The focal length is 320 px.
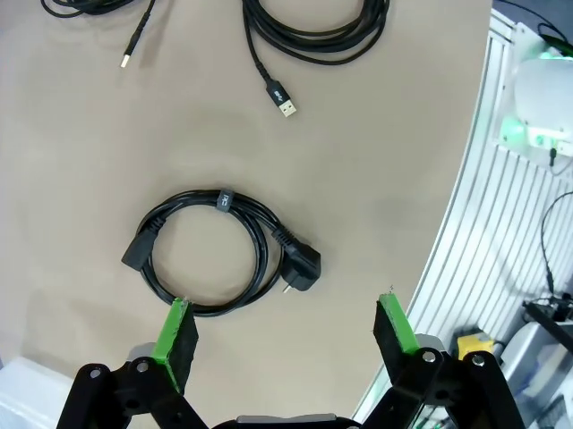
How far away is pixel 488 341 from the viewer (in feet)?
1.73

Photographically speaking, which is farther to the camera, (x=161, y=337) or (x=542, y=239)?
(x=542, y=239)

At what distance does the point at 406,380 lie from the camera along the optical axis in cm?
8.4

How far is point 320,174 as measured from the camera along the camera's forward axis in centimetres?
31.6

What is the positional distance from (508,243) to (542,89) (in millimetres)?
299

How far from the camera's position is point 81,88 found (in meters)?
0.27

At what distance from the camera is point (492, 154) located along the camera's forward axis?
47.2 cm

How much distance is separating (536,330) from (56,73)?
3.038 ft

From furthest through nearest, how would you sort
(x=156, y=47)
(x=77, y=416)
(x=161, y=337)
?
(x=156, y=47) → (x=161, y=337) → (x=77, y=416)

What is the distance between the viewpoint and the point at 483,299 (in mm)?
560

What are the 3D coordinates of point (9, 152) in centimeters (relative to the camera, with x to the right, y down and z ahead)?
(-33.0, -8.1, 27.9)

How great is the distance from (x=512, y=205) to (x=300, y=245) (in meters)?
0.46

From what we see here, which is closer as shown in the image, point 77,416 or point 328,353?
point 77,416

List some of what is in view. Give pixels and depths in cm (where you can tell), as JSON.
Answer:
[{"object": "USB coil", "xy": [313, 27], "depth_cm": 27.3}, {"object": "power cord coil", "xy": [216, 255]}]

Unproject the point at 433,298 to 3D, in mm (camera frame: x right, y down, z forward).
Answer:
(272, 143, 544)

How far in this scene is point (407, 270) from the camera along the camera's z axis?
1.167 feet

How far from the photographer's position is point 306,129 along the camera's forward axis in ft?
0.99

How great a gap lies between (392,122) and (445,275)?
1.152ft
